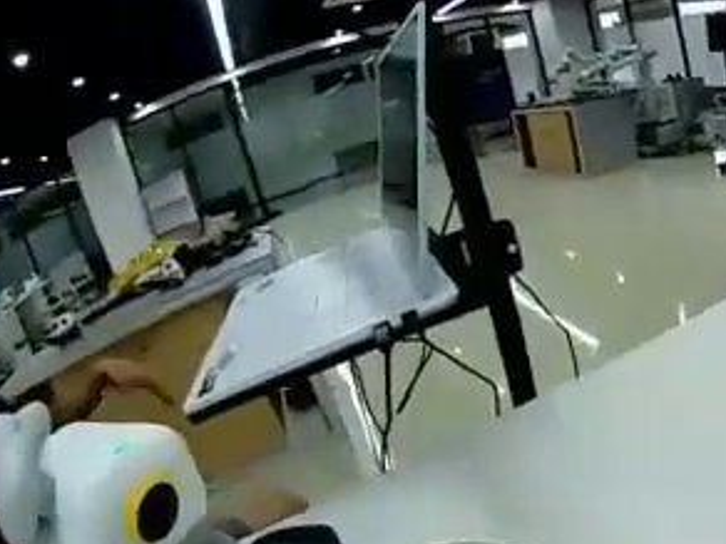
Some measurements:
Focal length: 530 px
the depth at the tripod stand @ (334, 296)? Reply in plain English.

The tripod stand @ (334, 296) sits about 0.57 m away.

What's the depth of the spot at (714, 117) in this frame? Reply in plain English.

About 4.27 m.

What's the distance between the spot at (583, 80) and the tripod stand @ (334, 296)? Reply in plain English.

They're about 5.10 m apart.

